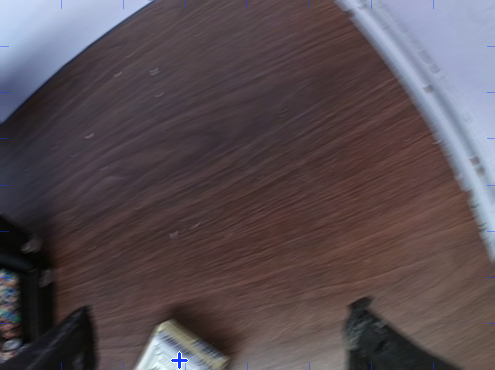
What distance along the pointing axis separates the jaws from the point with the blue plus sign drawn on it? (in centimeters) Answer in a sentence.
In the gripper's forward direction, the gap from the tips to the point with the blue plus sign drawn on it measures 6.1 centimeters.
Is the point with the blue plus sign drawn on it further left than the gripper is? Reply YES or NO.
YES
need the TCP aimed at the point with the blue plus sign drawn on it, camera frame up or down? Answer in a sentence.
In the wrist camera image, pointing straight at the point with the blue plus sign drawn on it requires the gripper to move down.
